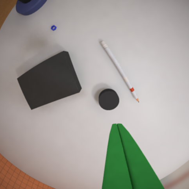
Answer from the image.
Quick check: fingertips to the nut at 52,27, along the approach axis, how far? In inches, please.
3.5 inches
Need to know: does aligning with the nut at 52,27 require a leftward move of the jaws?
yes
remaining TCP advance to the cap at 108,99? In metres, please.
0.076 metres
